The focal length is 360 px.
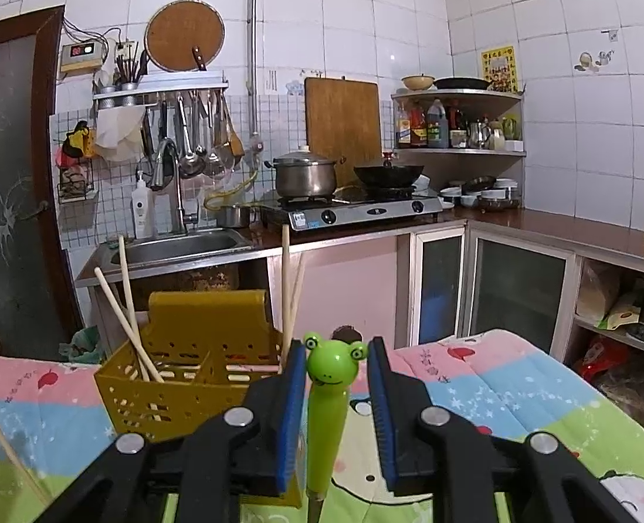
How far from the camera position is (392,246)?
1432 millimetres

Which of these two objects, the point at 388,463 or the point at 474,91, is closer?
the point at 388,463

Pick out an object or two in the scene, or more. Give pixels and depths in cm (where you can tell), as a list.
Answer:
- colourful cartoon quilt (539,397): 32.4 cm
- green frog-handled fork (326,415): 11.8 cm
- basket (193,380)

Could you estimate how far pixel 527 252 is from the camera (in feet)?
4.11

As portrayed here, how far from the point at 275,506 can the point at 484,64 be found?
233.6cm

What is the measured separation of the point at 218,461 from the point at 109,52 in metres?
1.72

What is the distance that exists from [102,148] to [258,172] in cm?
71.9

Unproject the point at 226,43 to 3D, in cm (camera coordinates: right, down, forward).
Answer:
(-45.4, -100.6, 141.7)

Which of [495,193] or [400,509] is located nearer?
[400,509]

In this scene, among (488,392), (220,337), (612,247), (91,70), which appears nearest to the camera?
(220,337)

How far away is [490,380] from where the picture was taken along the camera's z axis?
379mm

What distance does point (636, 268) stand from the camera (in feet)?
2.74

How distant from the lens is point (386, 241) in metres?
1.42

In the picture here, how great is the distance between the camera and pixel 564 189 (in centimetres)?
154.4

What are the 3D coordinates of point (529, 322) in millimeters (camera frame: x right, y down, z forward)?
(853, 258, 1304)

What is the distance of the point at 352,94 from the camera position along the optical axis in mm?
1745

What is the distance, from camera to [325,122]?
5.612 feet

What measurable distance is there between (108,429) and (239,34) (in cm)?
168.4
